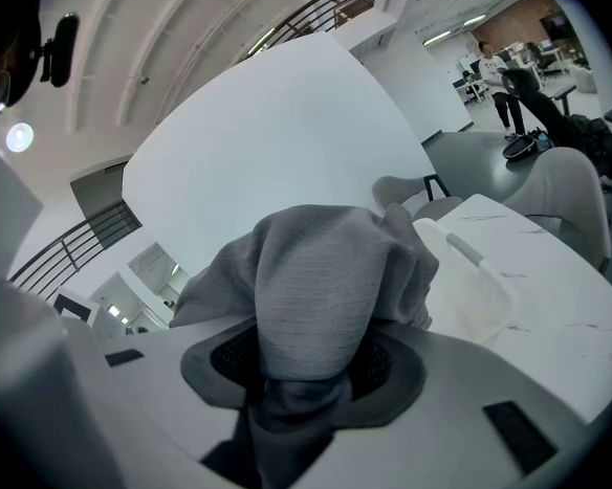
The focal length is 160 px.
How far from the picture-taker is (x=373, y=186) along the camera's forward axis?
110.7 cm

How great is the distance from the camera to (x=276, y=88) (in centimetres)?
91.3

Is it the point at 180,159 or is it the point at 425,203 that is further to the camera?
the point at 180,159

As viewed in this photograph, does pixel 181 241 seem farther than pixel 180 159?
Yes

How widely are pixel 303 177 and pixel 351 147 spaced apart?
47.5 cm

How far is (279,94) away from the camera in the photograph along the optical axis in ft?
3.086

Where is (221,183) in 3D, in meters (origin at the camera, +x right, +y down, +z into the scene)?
(-0.895, -0.635, 1.477)

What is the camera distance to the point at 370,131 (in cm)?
99.8

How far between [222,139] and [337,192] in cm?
120.6

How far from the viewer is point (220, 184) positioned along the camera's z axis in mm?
1484

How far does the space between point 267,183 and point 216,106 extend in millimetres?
924

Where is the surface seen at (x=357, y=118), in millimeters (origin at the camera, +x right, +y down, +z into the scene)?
(402, -954, 964)

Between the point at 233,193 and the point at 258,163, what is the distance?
443 millimetres

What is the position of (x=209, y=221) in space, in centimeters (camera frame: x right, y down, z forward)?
(-122.7, -27.9, 179.6)

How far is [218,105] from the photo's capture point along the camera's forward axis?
1.027 m

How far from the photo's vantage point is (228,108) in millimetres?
1040

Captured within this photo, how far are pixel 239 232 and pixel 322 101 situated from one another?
62.34 inches

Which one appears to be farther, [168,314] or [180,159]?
[168,314]

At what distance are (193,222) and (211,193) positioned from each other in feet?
2.070

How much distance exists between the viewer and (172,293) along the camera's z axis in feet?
19.957

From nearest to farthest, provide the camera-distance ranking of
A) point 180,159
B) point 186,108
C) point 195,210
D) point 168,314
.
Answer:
point 186,108 < point 180,159 < point 195,210 < point 168,314

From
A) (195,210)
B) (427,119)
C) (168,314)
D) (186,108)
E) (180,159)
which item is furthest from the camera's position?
(427,119)

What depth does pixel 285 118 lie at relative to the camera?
1.045m
